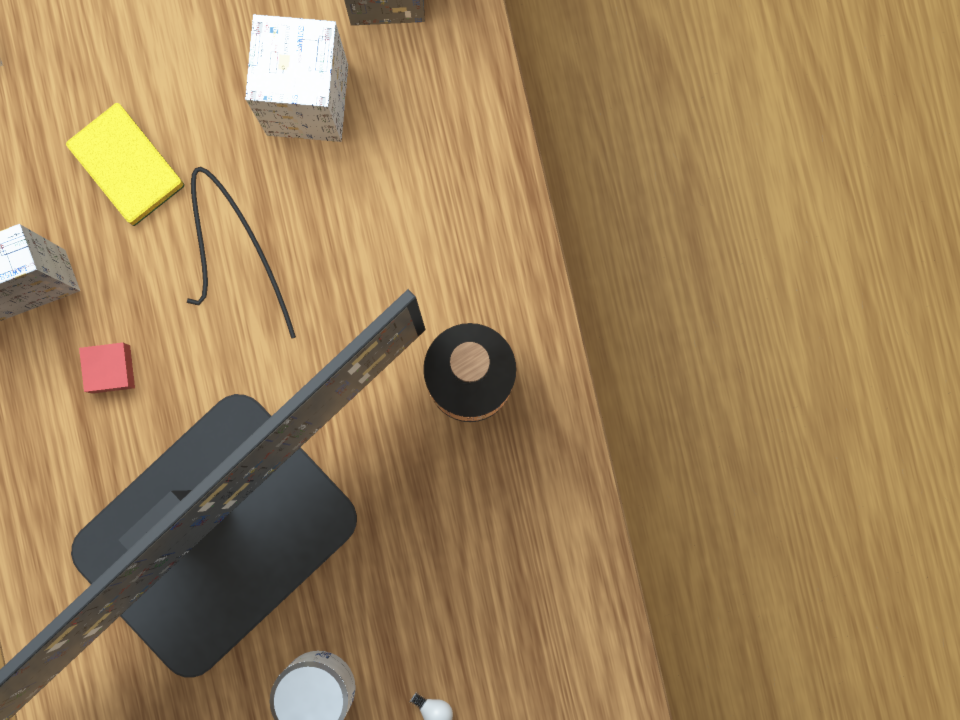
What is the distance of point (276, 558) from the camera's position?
1.907 metres

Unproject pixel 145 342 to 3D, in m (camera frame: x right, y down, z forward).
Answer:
(-0.302, -0.016, 1.927)

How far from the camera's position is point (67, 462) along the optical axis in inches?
75.63

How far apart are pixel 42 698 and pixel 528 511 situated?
0.466m

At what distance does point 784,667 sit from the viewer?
254.9 cm

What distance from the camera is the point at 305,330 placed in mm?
1929

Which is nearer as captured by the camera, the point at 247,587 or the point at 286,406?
the point at 286,406

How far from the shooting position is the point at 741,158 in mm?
2583

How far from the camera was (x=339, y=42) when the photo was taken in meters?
1.818

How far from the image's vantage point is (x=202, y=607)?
6.248 ft

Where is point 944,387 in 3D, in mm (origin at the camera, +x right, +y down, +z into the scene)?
(559, 33, 2569)

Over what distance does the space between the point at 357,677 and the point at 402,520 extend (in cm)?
14.6

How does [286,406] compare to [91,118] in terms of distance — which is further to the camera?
[91,118]

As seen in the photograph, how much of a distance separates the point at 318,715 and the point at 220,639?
6.19 inches

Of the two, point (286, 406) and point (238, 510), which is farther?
point (238, 510)

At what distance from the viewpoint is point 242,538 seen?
6.260 feet

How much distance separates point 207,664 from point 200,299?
12.87 inches
